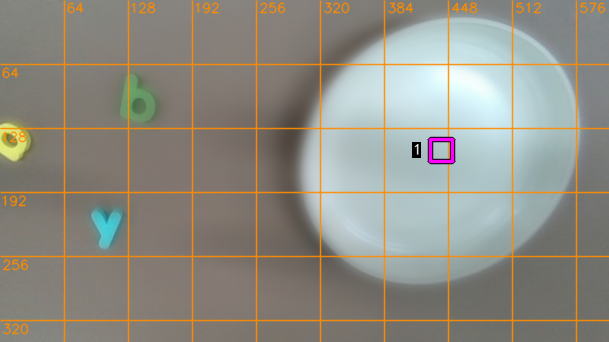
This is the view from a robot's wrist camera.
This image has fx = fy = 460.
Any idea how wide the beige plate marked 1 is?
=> Probably around 19.8 centimetres.
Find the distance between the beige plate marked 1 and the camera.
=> Depth: 34.3 centimetres.
